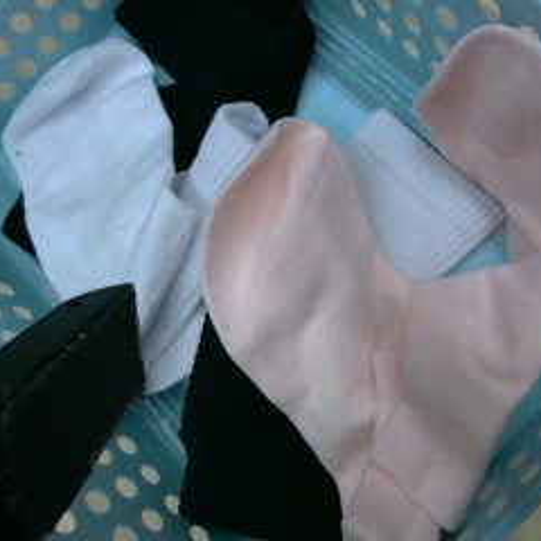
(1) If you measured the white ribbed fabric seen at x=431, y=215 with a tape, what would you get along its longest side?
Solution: 6.9 centimetres
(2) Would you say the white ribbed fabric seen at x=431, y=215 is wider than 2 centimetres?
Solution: Yes
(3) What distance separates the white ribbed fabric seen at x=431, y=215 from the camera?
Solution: 20.0 centimetres
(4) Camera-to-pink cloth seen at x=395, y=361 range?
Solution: 17.4 centimetres
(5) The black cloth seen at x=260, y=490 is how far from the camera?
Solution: 17.8 centimetres
